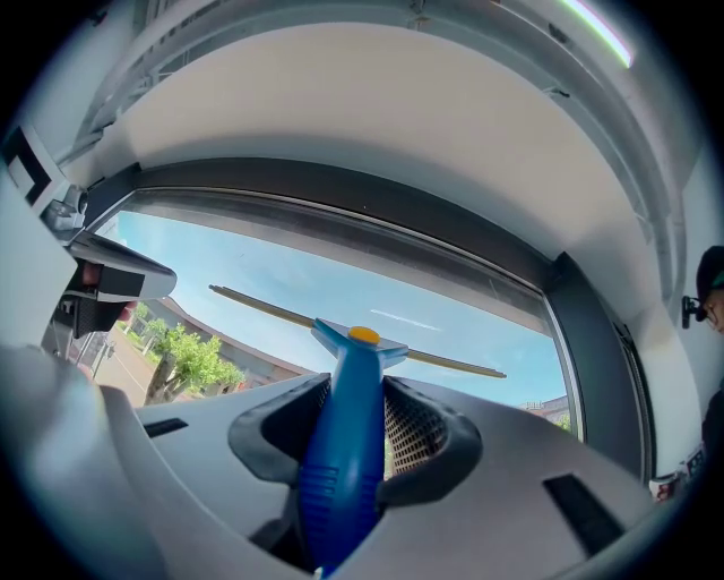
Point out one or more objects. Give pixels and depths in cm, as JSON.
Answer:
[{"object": "blade", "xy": [283, 314], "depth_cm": 15.4}]

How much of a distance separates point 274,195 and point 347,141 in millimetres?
199

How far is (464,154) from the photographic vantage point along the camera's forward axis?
228 mm

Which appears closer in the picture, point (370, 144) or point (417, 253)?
point (370, 144)

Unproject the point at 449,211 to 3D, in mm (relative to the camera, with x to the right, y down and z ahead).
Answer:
(190, -174, 312)

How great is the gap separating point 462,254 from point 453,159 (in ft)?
0.639

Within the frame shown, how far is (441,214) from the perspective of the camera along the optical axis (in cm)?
31.5

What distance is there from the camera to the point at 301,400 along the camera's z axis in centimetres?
7.3

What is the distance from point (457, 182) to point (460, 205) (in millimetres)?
50

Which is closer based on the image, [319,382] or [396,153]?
[319,382]

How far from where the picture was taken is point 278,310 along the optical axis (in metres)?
0.154

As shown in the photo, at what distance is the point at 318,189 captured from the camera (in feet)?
1.059

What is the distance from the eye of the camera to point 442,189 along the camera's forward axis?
0.962ft

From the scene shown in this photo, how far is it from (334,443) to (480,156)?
42.6 centimetres

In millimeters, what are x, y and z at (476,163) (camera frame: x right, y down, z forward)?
(219, -242, 232)

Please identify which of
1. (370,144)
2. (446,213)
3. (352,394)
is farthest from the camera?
(446,213)

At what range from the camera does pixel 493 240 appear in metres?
0.315

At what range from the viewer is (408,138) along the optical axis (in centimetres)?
23.6
